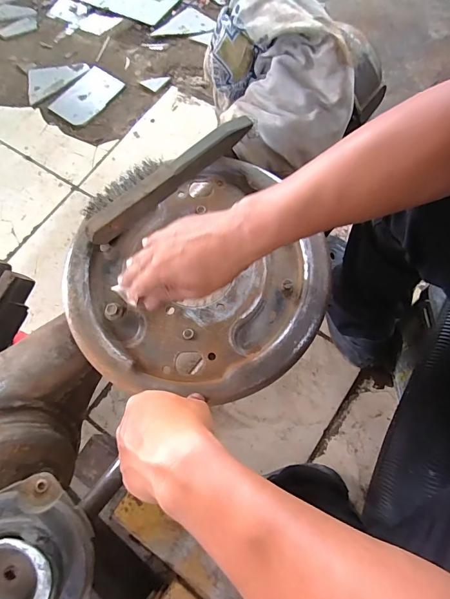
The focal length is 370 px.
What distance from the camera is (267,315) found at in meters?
0.415

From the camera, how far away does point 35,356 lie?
0.411 m

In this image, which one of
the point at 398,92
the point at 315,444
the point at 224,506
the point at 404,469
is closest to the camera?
the point at 224,506

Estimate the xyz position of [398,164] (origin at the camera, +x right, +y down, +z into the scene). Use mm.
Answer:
(134, -105, 288)

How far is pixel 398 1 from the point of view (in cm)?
97.9

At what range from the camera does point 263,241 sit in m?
0.319

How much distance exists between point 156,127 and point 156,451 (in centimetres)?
91.2

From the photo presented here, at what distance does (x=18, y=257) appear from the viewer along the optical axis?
2.813 feet

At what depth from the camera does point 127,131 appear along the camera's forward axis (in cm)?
96.4

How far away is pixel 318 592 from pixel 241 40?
55.9 centimetres

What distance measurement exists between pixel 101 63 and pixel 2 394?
1036 millimetres

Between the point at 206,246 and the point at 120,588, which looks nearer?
the point at 206,246

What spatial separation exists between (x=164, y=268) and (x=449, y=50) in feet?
3.422

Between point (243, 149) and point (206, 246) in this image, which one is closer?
point (206, 246)

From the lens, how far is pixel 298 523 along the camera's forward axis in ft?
0.709

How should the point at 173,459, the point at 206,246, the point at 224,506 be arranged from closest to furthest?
the point at 224,506, the point at 173,459, the point at 206,246

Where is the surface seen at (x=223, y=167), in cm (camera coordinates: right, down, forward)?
(-0.2, -16.5, 46.6)

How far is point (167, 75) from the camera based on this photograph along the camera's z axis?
3.349ft

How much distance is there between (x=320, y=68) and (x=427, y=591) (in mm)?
514

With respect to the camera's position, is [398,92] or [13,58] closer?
[398,92]

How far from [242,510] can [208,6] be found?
133.2 centimetres

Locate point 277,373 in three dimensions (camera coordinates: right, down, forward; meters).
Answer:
(0.055, 0.077, 0.385)

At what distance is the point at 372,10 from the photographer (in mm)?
988
